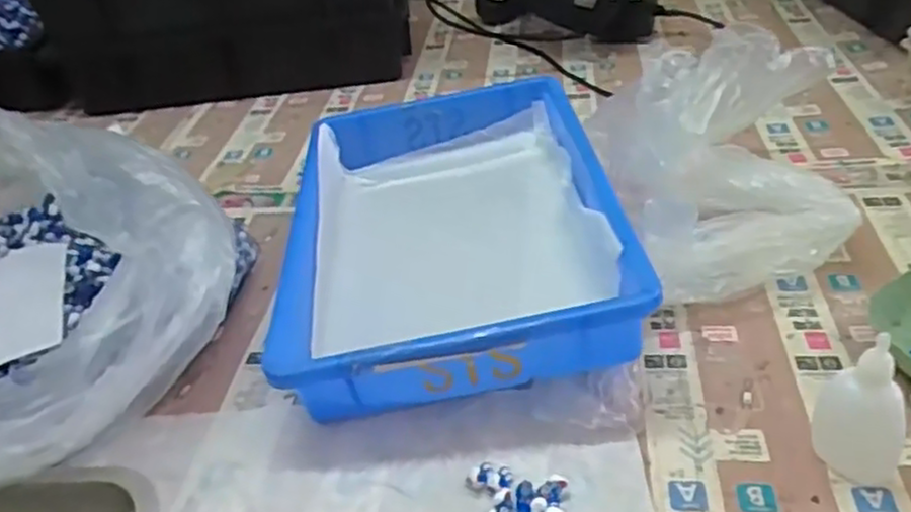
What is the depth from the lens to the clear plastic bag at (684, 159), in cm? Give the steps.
Edge pixels: (713, 31), (815, 268)
Real span parallel to the image plane ≈ 20.1 cm
Span in pixels = √((815 - 713)² + (268 - 31)²) = 258 px
Focal length ≈ 740 px
Depth = focal length · real span / span in pixels = 740 · 20.1 / 258 = 57.7 cm
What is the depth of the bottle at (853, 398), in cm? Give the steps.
Edge pixels: (880, 332), (880, 485)
Real span parallel to the image plane ≈ 8.1 cm
Span in pixels = 485 - 332 = 153 px
Depth = focal length · real span / span in pixels = 740 · 8.1 / 153 = 39.2 cm
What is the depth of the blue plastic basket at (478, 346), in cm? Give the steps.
Edge pixels: (261, 362), (661, 285)
Real span parallel to the image plane ≈ 33.2 cm
Span in pixels = √((661 - 261)² + (362 - 285)²) = 407 px
Depth = focal length · real span / span in pixels = 740 · 33.2 / 407 = 60.4 cm
